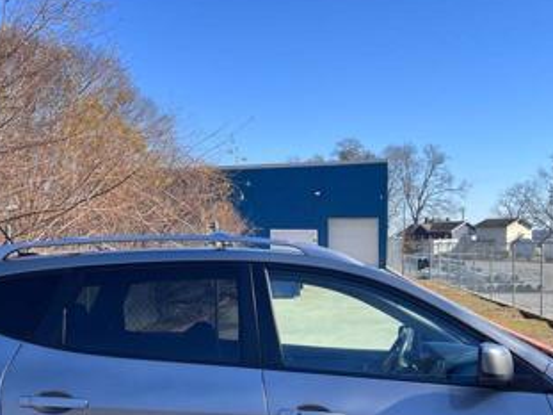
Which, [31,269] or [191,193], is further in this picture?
[191,193]

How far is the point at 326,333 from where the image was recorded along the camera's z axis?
164 inches

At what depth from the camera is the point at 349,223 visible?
3857cm

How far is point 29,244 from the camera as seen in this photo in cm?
372

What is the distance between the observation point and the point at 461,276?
1255 inches

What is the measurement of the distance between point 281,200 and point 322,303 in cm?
3592

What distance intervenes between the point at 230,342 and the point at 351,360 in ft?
1.96

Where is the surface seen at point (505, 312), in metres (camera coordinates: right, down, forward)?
(5.65, 2.59, 18.87)

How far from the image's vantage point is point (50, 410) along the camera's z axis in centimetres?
313

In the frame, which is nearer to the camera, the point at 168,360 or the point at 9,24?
the point at 168,360

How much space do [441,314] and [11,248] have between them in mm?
2034

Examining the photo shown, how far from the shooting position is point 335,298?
365 cm

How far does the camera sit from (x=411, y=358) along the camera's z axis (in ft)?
11.2

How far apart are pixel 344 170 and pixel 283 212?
12.4ft

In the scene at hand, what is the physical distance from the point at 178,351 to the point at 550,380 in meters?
1.58

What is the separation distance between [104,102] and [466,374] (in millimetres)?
10010

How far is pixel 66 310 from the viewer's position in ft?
11.1

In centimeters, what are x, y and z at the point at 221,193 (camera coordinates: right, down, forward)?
(-138, -34, 1955)

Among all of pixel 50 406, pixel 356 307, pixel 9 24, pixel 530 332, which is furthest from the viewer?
pixel 530 332

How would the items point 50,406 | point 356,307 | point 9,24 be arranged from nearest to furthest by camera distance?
point 50,406, point 356,307, point 9,24

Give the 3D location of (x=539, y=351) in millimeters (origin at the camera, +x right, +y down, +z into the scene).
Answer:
(1182, 648, 3423)

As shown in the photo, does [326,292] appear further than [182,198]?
No

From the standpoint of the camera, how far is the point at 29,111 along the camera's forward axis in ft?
34.9
